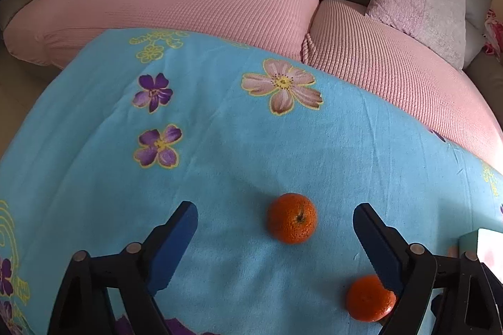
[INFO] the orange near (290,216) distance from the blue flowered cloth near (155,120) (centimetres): 14
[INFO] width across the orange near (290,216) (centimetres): 3
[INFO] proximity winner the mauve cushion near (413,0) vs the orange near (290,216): orange
